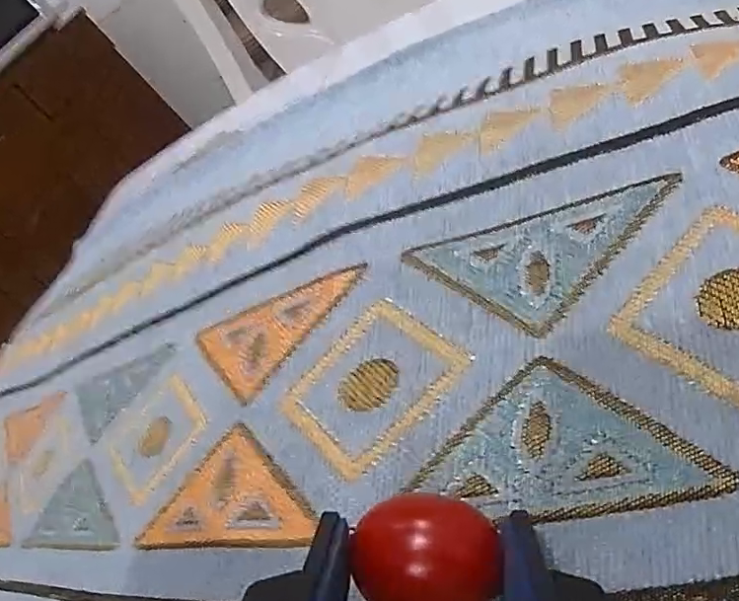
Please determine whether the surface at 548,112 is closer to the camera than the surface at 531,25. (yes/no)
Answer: yes
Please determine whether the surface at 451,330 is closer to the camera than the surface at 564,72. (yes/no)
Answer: yes
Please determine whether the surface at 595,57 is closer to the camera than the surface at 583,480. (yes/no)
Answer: no
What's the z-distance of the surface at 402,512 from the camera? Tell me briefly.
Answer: 0.115 m.
